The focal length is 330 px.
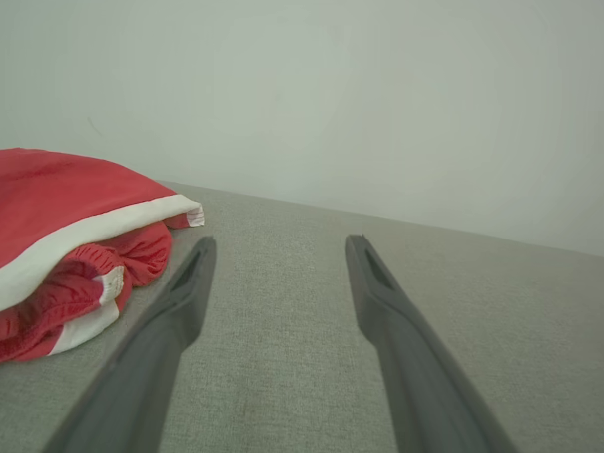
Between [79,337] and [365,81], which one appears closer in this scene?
[79,337]

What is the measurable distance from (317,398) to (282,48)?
0.543 meters

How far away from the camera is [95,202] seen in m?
0.249

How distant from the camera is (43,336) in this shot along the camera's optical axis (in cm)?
19.2

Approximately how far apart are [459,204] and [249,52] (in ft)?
1.684

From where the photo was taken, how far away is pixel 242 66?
22.18 inches

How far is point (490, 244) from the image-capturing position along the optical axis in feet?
1.666

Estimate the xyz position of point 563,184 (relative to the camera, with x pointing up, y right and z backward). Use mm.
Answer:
(89, 548, -707)

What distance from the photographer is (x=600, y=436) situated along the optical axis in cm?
24.4

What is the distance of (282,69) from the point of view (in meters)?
0.572

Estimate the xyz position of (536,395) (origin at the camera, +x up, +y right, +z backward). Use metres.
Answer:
(-0.137, 0.189, -0.262)

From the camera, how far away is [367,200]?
0.690 m

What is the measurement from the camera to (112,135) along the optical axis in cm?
59.0

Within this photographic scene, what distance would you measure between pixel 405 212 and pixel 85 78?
0.667 metres

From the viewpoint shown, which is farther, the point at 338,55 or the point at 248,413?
the point at 338,55

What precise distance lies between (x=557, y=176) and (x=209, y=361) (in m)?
0.787

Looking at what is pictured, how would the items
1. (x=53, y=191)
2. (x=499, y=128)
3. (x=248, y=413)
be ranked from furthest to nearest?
(x=499, y=128), (x=53, y=191), (x=248, y=413)

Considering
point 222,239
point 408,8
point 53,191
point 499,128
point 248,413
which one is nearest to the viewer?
point 248,413

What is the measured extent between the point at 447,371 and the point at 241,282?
245mm

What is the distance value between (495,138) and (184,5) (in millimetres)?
610

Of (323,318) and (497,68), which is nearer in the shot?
(323,318)

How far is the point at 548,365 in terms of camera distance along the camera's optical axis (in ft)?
0.958

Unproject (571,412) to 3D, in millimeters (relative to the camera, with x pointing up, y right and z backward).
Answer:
(-148, 214, -256)
